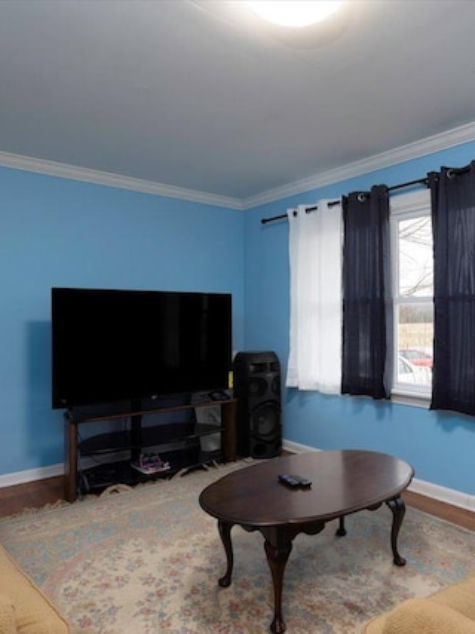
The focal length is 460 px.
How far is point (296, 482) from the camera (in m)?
2.152
